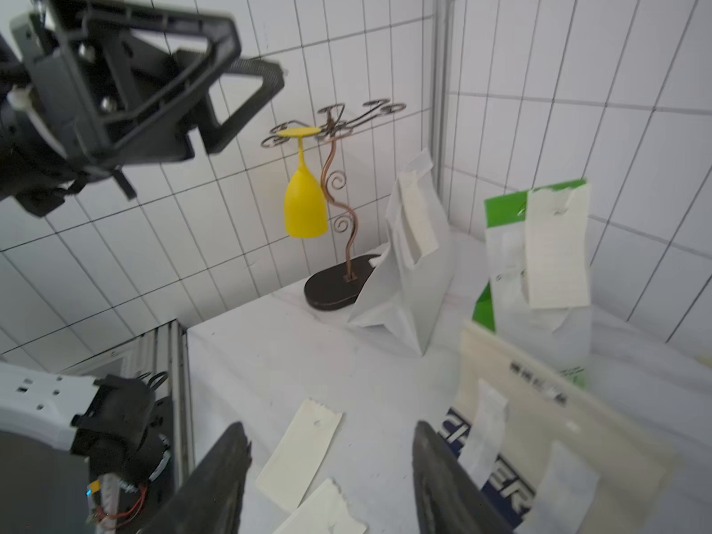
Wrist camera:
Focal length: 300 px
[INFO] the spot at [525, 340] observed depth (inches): 16
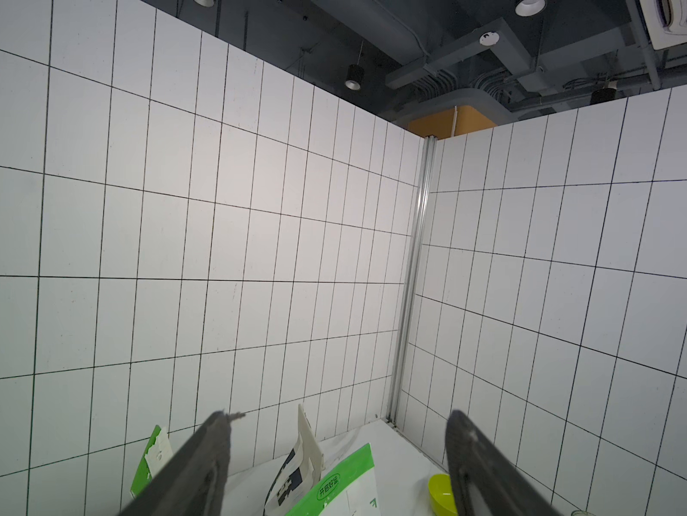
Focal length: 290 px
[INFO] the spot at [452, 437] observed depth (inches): 3
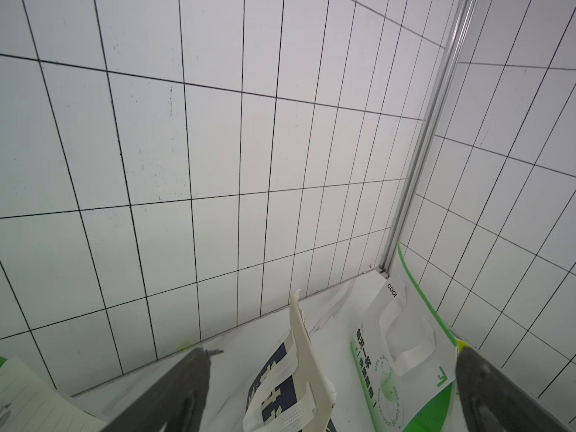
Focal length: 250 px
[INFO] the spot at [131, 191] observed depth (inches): 15
